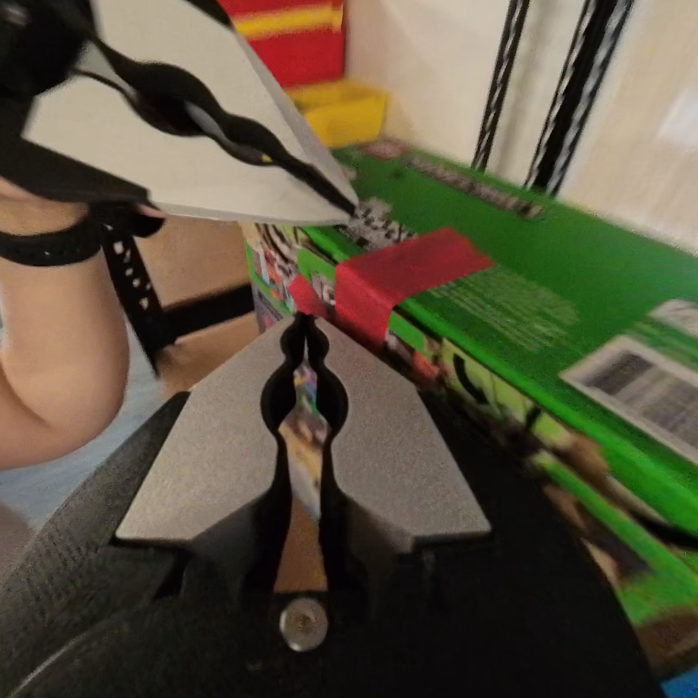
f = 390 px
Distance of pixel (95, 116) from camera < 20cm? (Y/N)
Y

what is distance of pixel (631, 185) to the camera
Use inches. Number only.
20.9

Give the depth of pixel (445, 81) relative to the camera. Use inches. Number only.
28.2

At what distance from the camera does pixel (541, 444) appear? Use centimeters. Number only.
9.0

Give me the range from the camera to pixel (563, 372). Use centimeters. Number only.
9.1

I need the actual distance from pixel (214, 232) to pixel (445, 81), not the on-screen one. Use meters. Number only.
0.487

